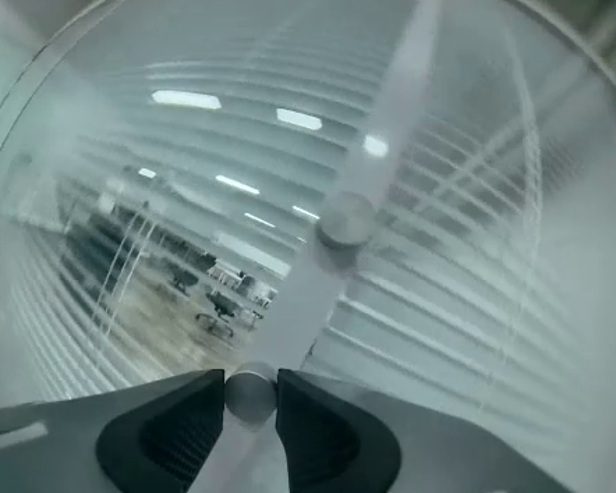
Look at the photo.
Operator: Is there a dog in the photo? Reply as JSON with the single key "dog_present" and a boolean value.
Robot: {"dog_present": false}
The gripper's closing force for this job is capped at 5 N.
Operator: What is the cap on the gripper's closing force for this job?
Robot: 5 N
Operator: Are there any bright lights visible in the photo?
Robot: Yes, there are
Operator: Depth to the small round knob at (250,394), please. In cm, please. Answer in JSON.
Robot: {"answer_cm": 10}
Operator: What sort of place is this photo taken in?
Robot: It is an indoor, office-like room.
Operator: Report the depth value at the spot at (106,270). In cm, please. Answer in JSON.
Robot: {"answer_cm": 15}
